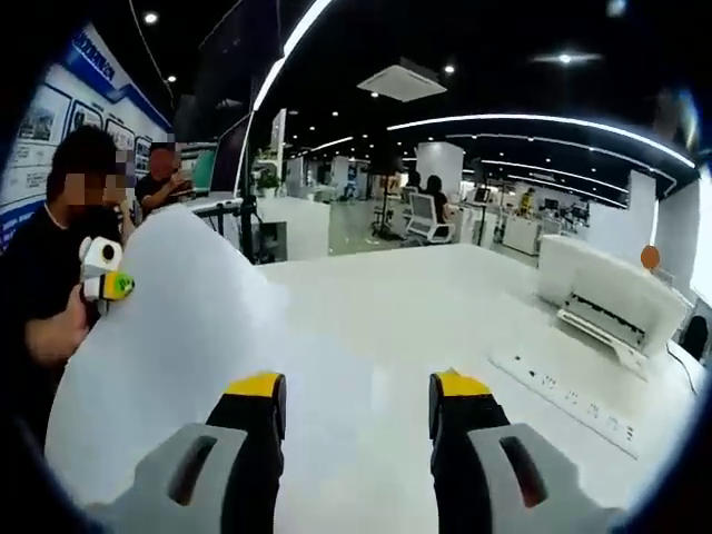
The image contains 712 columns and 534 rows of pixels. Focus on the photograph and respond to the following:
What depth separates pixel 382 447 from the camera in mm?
148

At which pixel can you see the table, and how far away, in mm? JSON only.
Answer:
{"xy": [446, 302], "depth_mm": 403}

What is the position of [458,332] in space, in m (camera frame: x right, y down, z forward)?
(0.150, 0.091, 0.313)

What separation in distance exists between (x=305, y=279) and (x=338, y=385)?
0.895 feet

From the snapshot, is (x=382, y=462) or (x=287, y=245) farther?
(x=287, y=245)

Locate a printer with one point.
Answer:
(605, 295)

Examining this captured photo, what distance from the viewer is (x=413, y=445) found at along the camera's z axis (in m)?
0.149

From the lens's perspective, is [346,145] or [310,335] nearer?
[310,335]

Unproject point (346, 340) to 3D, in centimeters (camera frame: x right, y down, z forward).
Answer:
(-1.3, 8.9, 28.7)

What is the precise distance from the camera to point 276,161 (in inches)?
113.98

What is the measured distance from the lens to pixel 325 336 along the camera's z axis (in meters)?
0.292

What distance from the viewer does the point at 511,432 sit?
0.161 feet

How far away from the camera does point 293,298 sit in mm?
379

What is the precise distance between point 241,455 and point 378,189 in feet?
16.584

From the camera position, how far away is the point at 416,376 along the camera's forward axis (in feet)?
0.756

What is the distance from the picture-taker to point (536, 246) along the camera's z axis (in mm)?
4103

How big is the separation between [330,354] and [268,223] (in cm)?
182.3

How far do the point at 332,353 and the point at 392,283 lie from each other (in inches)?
9.53

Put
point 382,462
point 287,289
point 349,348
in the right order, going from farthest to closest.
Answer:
point 287,289
point 349,348
point 382,462
